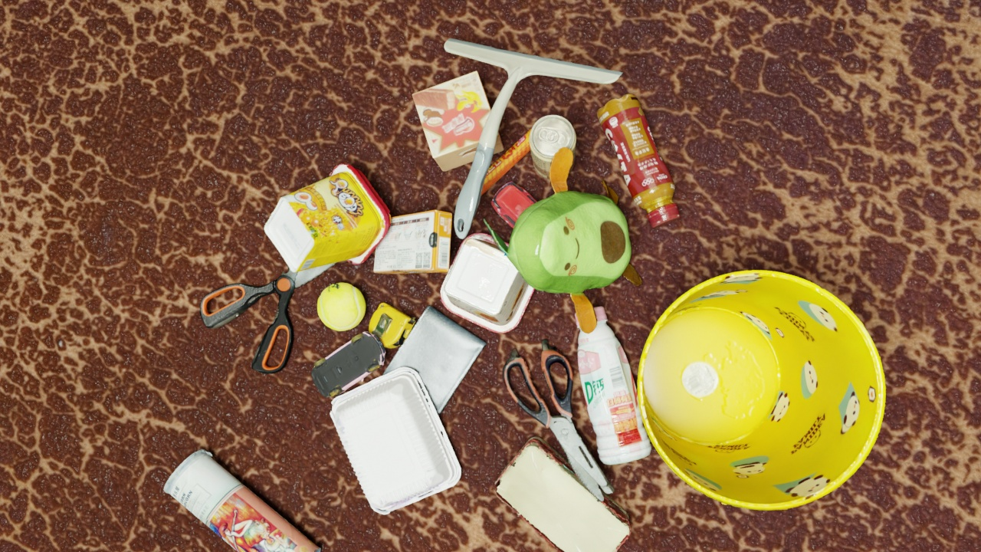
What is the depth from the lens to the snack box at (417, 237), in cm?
91.9
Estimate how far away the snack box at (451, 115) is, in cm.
95.1
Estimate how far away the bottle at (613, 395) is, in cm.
90.7
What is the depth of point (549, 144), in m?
0.884
